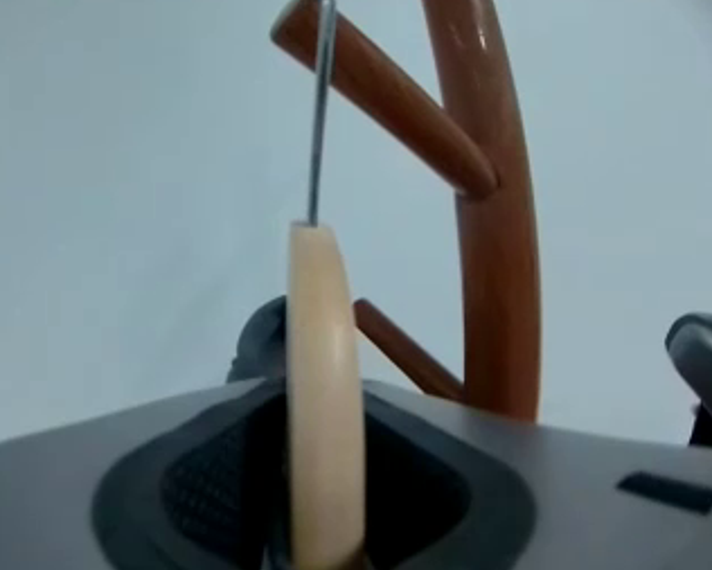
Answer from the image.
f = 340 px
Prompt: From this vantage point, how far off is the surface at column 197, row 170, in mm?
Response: Approximately 457 mm

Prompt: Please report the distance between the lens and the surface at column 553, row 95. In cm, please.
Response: Approximately 56 cm

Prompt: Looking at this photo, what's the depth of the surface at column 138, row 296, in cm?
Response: Approximately 45 cm

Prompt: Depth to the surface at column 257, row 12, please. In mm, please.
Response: Approximately 453 mm

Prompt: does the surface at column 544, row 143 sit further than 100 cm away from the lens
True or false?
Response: False

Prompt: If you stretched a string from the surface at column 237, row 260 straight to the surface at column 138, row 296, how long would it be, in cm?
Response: Approximately 16 cm

